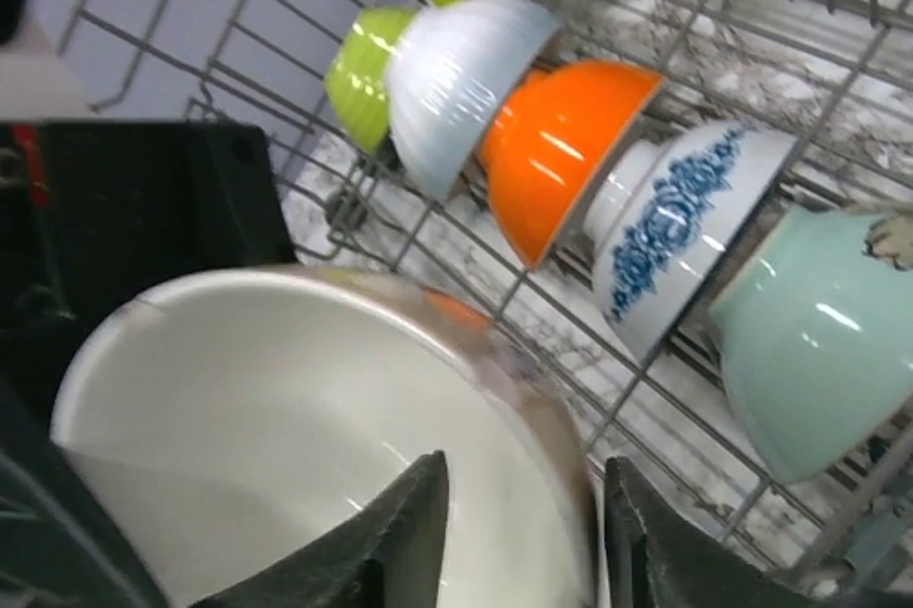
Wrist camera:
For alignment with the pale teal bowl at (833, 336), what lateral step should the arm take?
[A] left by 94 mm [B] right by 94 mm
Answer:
B
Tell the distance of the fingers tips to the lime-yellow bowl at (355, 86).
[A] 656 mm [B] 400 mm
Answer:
B
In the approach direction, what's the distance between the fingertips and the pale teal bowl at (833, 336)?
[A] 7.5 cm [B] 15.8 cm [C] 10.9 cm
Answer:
A
